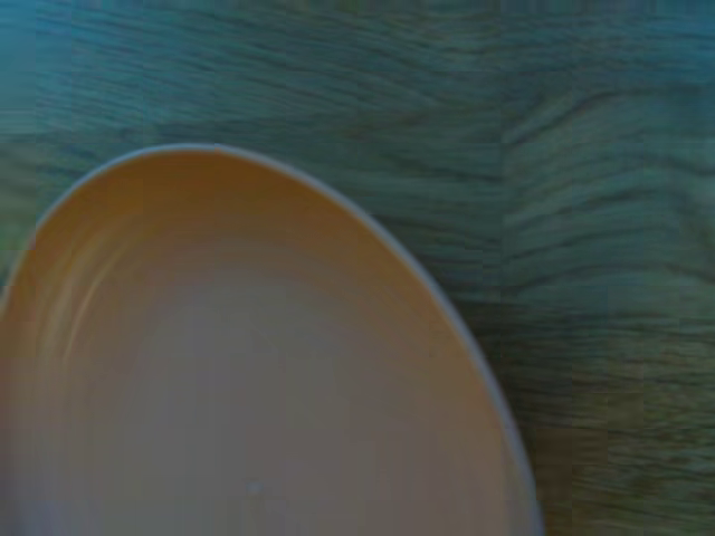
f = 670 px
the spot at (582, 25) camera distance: 6.2 in.
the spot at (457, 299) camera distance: 6.9 in.
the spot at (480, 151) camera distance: 6.7 in.
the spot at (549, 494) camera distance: 6.7 in.
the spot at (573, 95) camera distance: 6.3 in.
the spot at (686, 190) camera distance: 6.0 in.
